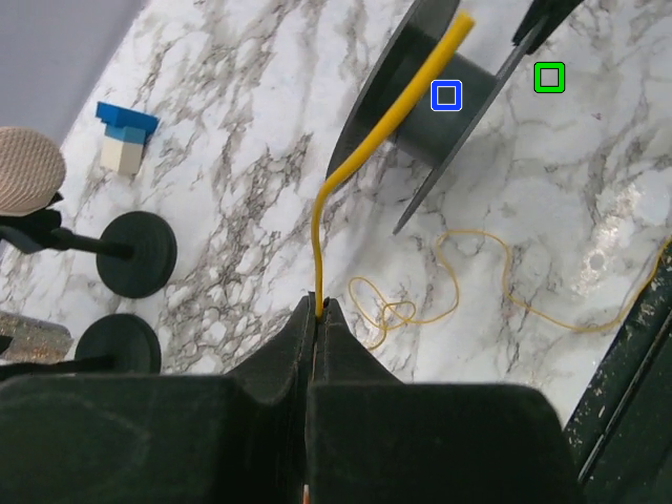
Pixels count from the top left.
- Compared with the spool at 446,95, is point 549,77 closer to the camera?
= no
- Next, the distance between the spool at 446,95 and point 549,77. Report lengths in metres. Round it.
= 0.22
